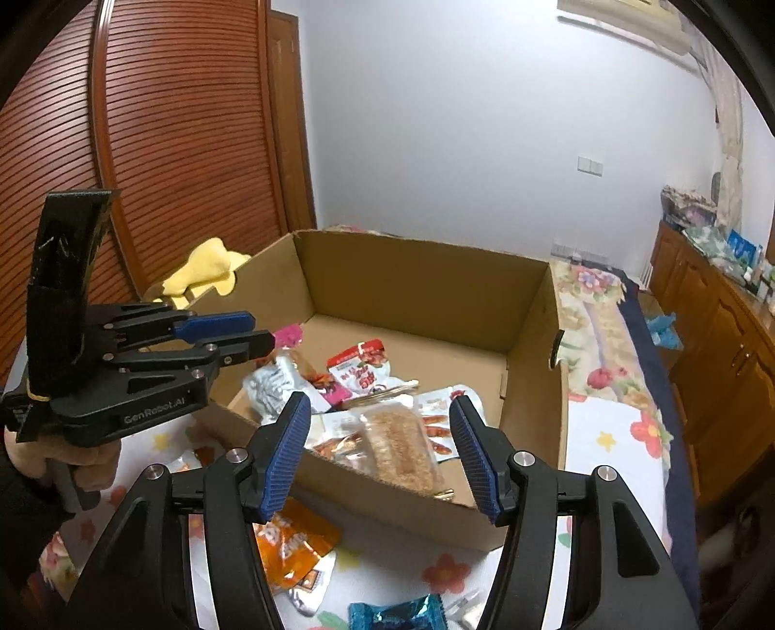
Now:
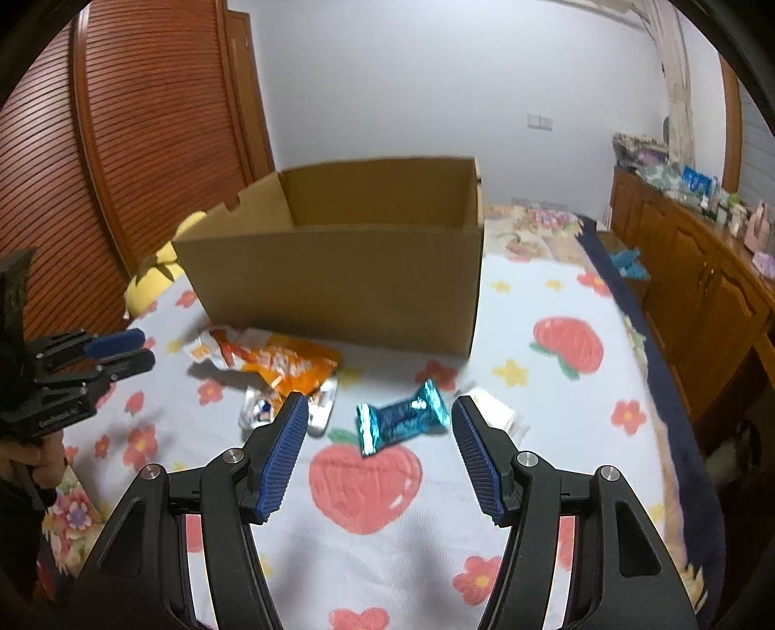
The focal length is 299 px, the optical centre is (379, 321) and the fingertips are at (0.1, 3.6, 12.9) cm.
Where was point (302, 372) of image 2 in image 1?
[294, 552]
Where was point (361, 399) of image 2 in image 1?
[357, 588]
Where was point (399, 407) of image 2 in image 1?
[396, 616]
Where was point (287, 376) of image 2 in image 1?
[277, 558]
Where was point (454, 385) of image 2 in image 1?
[463, 587]
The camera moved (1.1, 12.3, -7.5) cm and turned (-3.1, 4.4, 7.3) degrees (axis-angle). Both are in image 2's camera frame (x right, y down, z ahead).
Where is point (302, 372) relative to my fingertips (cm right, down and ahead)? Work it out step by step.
In image 1: (294, 552)
Lens distortion: too large to triangulate
Depth by eye ~ 24.4 cm
Right of the camera ~ -6.5 cm
Down from the camera ~ 4.4 cm
Offset = (right, down, depth) - fingertips = (-6.5, 4.4, 24.4) - (0.1, 3.6, 12.9) = (-6.6, 0.8, 11.5) cm
Would the fingertips close on that exact spot? no
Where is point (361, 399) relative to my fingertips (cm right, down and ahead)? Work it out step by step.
In image 1: (357, 588)
Lens distortion: too large to triangulate
Depth by eye ~ 23.8 cm
Right of the camera ~ -1.5 cm
Down from the camera ~ 6.4 cm
Offset = (right, down, depth) - fingertips = (-1.5, 6.4, 23.8) - (0.1, 3.6, 12.9) = (-1.6, 2.8, 10.9) cm
Would the fingertips close on that exact spot? no
